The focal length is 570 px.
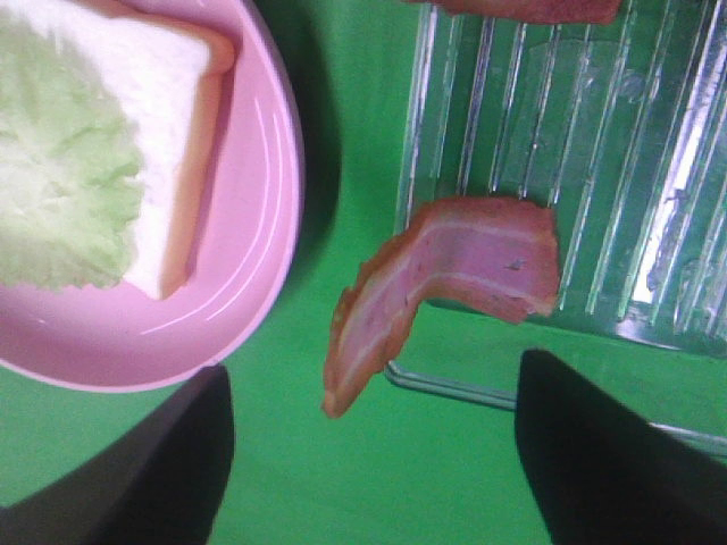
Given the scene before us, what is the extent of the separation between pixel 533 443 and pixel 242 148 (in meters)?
0.158

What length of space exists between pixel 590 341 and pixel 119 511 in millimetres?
195

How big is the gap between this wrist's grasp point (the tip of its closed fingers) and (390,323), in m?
0.055

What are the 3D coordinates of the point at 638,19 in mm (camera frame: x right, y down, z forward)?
(88, -74, 183)

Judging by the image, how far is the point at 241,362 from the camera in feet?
0.868

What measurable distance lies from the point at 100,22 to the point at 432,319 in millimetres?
164

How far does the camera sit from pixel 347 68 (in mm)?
207

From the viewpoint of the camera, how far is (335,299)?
0.242 metres

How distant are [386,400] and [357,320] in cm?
12.1

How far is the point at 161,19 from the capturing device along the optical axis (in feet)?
0.656

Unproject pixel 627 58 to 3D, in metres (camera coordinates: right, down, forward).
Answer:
(0.087, -0.063, 0.187)

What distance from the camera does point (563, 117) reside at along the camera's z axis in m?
0.197

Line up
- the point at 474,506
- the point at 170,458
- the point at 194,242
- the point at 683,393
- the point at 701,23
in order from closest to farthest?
the point at 170,458, the point at 701,23, the point at 683,393, the point at 194,242, the point at 474,506

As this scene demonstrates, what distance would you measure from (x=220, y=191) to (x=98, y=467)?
159 mm

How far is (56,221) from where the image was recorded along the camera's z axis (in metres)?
0.227

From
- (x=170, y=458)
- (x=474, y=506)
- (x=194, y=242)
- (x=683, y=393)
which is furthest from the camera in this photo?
(x=474, y=506)

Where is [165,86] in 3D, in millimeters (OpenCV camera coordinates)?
(-69, -57, 199)

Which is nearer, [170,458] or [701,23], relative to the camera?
[170,458]

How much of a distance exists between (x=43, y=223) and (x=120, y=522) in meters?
0.193

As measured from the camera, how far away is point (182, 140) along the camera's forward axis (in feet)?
0.675

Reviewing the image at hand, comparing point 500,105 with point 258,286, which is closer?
point 500,105

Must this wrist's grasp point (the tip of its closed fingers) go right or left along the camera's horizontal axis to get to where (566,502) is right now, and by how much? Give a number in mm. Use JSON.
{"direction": "right", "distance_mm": 34}

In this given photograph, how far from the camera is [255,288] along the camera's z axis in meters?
0.227

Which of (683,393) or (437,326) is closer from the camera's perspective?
(683,393)

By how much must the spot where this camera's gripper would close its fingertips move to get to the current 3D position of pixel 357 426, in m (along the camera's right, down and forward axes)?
(-0.003, 0.050, 0.143)

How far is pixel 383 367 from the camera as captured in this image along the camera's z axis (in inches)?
6.93

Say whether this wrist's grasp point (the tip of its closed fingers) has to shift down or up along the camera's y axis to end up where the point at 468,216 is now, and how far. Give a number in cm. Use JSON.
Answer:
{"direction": "up", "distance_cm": 4.4}
